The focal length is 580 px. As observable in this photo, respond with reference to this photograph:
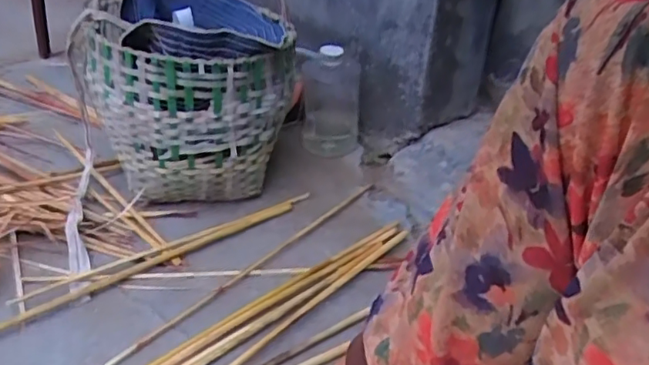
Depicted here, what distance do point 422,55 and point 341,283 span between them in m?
0.382

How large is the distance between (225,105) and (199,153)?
0.265 ft

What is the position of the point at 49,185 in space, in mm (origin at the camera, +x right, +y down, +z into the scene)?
(-413, 4, 873)

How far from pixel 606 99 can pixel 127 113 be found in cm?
68.0

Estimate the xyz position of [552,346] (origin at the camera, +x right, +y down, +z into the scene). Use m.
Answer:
(0.088, 0.064, 0.226)

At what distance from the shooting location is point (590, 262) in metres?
0.203

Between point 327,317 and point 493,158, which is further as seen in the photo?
point 327,317

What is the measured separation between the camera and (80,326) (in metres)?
0.684

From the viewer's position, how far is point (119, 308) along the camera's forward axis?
70.9 cm

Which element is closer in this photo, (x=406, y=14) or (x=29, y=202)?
(x=29, y=202)

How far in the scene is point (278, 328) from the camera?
0.689 meters

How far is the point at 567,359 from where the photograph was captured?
21.5cm

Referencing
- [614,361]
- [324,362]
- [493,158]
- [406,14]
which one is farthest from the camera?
[406,14]

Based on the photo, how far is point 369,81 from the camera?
39.83 inches

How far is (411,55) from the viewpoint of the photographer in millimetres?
927

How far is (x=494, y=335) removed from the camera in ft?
0.806

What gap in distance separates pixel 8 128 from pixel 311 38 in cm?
56.2

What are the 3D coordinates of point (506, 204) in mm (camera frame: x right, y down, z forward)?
(73, 9, 234)

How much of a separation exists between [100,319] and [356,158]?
1.674 ft

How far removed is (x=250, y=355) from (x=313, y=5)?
2.233 ft

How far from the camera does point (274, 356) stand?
2.152ft

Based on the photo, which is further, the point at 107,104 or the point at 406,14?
the point at 406,14

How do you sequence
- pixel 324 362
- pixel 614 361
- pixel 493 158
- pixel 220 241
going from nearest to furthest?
1. pixel 614 361
2. pixel 493 158
3. pixel 324 362
4. pixel 220 241
